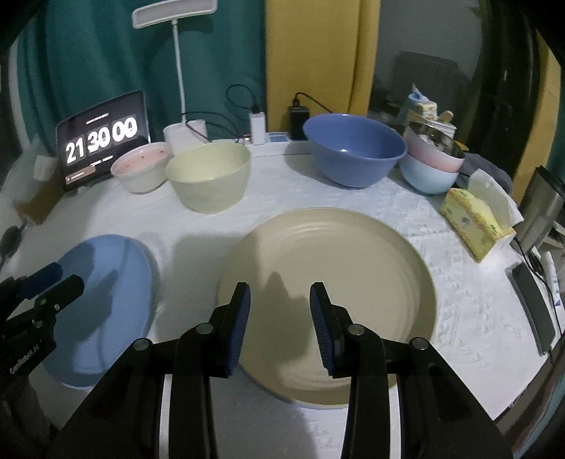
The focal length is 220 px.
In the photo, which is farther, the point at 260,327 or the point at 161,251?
the point at 161,251

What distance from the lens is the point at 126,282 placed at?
0.630ft

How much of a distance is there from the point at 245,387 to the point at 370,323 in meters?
0.12

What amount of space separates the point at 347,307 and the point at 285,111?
0.40 metres

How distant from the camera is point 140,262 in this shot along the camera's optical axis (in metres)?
0.20

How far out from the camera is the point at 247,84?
1.294 ft

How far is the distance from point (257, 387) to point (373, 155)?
1.249ft

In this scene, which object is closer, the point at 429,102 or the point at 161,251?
the point at 161,251

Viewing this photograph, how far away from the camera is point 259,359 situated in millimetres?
144

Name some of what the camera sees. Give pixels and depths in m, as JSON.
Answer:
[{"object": "cream plate", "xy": [339, 268], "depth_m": 0.215}]

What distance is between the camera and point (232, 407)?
123 mm

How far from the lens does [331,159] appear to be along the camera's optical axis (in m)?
0.28

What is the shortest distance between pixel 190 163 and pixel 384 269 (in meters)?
0.29

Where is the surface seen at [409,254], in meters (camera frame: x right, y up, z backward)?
(0.130, -0.024, -0.191)

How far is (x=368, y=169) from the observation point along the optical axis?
0.27 m

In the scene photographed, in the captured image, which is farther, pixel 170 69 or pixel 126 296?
pixel 170 69

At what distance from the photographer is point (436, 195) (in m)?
0.32

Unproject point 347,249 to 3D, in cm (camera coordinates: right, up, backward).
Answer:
(7.4, -2.1, -22.9)
